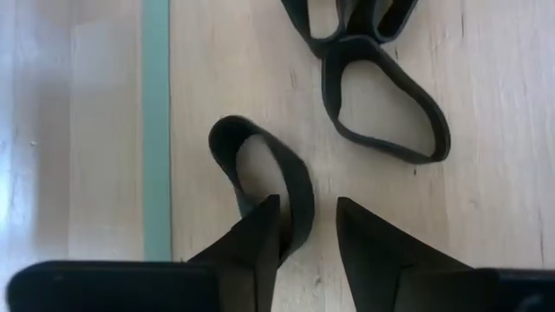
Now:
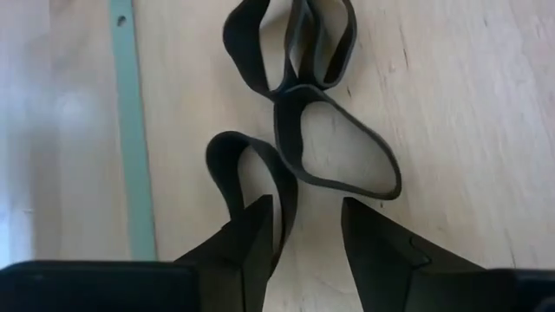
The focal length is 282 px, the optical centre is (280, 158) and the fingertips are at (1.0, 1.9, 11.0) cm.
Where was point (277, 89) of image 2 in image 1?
[332, 36]
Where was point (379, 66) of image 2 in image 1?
[432, 32]
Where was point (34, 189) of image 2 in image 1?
[41, 131]
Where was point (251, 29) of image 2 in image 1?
out of view
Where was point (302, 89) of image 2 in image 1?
[358, 40]
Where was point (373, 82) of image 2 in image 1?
[423, 48]
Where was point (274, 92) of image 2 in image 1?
[327, 40]
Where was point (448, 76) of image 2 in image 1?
[503, 50]
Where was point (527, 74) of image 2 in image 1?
out of view
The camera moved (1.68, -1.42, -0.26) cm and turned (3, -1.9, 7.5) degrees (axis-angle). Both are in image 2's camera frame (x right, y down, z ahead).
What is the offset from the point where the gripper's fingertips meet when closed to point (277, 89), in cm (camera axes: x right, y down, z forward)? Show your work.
In image 1: (332, 36)
Lens distortion: small
Without the rotation = (332, 36) rotated by (-3, 1.9, -7.5) degrees = (325, 46)
Parallax in x = 325 − 277 = 48 px
Pixels from centre = 325 − 280 = 45 px
Depth = (focal length × move right − pixels from centre × move ahead) / parallax = (282 × 1.68 − 45 × (-0.26)) / 48 = (473.76 − (-11.7)) / 48 = 485.46 / 48 = 10.1 cm
Right of the camera = (x − centre x) × depth / focal length = (277 − 280) × 10.1 / 282 = -0.1 cm
Down from the camera = (y − centre y) × depth / focal length = (89 − 158) × 10.1 / 282 = -2.5 cm
Offset = (right, down, depth) − fingertips = (-0.1, -2.5, 10.1) − (1.0, 1.9, 11.0) = (-1.1, -4.4, -0.9) cm
Between the fingers? no
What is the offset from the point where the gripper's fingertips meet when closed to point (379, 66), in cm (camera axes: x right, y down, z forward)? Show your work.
In image 1: (432, 32)
Lens distortion: small
Without the rotation = (432, 32) rotated by (-3, 1.9, -7.5) degrees = (424, 28)
Parallax in x = 424 − 379 = 45 px
Pixels from centre = 424 − 280 = 144 px
Depth = (focal length × move right − pixels from centre × move ahead) / parallax = (282 × 1.68 − 144 × (-0.26)) / 45 = (473.76 − (-37.44)) / 45 = 511.2 / 45 = 11.4 cm
Right of the camera = (x − centre x) × depth / focal length = (379 − 280) × 11.4 / 282 = 4.0 cm
Down from the camera = (y − centre y) × depth / focal length = (66 − 158) × 11.4 / 282 = -3.7 cm
Offset = (right, down, depth) − fingertips = (4.0, -3.7, 11.4) − (1.0, 1.9, 11.0) = (3.0, -5.6, 0.4) cm
Between the fingers? no
